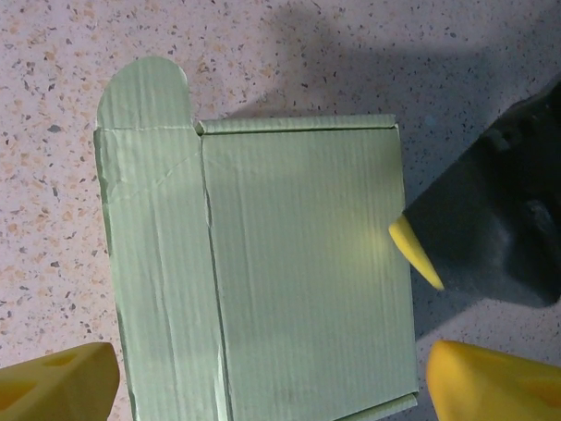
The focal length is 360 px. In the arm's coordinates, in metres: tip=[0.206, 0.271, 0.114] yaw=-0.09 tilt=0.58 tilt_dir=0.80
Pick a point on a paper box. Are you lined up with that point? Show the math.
Paper box: at (260, 272)
Spot straight below the gripper: (213, 306)
Error right in the picture ≈ 0.021 m
Error up in the picture ≈ 0.014 m
Picture right, in the arm's axes = (cos(yaw), sin(yaw)) = (cos(-0.09), sin(-0.09)) = (0.996, -0.090)
Picture up, in the arm's axes = (-sin(yaw), cos(yaw)) = (0.090, 0.996)
Move = error right × picture right + error up × picture up = 0.021 × (0.996, -0.090) + 0.014 × (0.090, 0.996) = (0.022, 0.012) m
New position = tip + move = (0.206, 0.271) + (0.022, 0.012) = (0.228, 0.283) m
Distance to move = √(0.022² + 0.012²) = 0.025 m
Lined up (within 0.02 m)? 0.025 ≥ 0.02, so no
